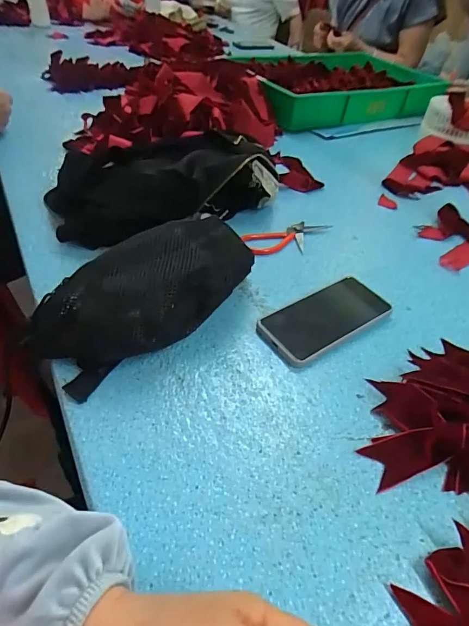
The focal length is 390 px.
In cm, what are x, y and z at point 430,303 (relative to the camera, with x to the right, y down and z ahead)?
(25.9, -1.3, 51.7)

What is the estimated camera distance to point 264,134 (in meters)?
0.777

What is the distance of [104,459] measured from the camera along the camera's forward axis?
0.336 metres

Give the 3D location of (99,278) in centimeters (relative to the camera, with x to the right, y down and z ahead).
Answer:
(-13.5, -3.5, 39.3)

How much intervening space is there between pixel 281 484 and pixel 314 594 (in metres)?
0.079

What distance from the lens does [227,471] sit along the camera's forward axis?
33.7cm

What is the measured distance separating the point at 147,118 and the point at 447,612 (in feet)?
2.641

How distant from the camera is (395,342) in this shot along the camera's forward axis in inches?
17.95

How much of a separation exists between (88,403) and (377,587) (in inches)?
11.07

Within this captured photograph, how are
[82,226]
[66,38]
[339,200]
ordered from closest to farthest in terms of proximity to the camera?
[82,226], [339,200], [66,38]

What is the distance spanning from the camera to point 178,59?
1.198 metres

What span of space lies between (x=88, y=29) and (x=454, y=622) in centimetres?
178.7

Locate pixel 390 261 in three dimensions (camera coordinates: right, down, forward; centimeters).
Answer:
(22.7, -7.5, 56.9)

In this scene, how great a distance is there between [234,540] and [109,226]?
0.417 meters

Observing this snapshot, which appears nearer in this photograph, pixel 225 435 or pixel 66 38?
pixel 225 435

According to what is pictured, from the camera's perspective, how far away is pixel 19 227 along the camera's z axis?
565 mm

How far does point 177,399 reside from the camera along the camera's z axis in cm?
38.3

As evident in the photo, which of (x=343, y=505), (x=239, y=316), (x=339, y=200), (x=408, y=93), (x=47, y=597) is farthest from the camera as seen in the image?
(x=408, y=93)

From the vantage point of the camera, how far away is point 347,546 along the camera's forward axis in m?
0.302

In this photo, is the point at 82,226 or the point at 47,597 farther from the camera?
the point at 82,226

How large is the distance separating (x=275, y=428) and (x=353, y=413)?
81 mm

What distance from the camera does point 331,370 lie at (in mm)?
422
